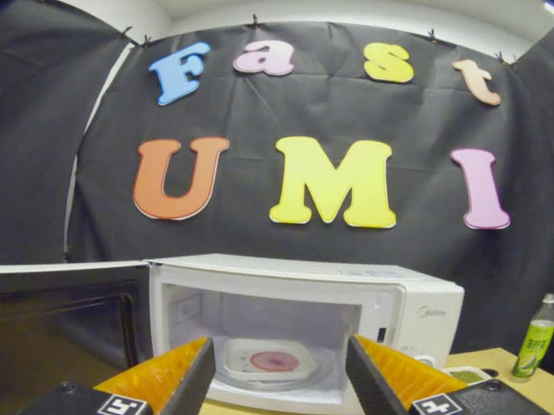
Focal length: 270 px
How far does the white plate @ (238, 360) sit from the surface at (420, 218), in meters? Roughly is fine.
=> About 0.62 m.
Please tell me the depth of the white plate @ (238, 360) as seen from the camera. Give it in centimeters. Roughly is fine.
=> About 40 cm.
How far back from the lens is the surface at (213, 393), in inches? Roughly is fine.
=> About 12 in.
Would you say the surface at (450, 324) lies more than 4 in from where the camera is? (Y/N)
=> Y.
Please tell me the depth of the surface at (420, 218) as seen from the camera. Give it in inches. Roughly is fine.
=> About 27 in.
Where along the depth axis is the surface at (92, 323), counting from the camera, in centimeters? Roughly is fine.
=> About 22 cm.
